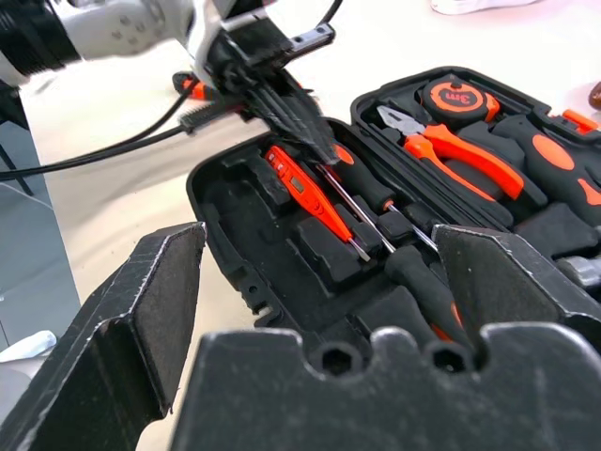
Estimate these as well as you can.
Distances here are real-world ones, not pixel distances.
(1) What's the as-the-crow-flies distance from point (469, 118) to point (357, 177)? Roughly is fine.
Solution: 12 centimetres
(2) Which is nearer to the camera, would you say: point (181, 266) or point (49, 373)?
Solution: Point (49, 373)
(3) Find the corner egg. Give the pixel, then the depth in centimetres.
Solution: Not in view
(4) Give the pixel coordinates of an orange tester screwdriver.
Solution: (300, 183)
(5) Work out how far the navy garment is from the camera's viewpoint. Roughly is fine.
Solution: Not visible
